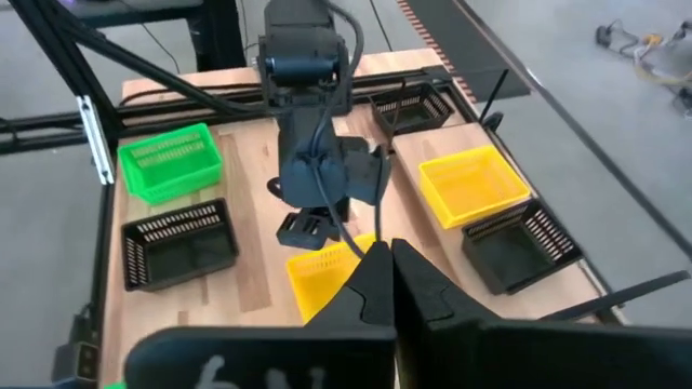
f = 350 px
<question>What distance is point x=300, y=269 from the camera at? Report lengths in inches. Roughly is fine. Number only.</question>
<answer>21</answer>
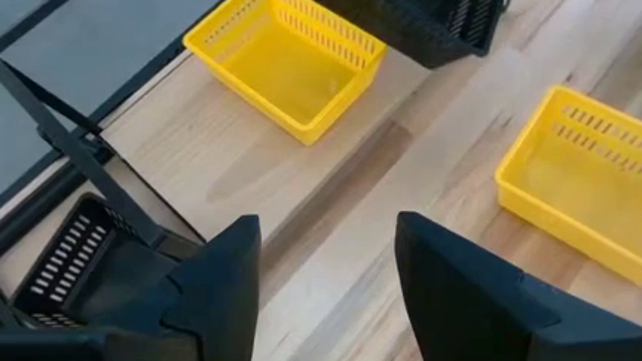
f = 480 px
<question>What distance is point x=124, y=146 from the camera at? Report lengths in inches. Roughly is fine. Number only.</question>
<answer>18</answer>
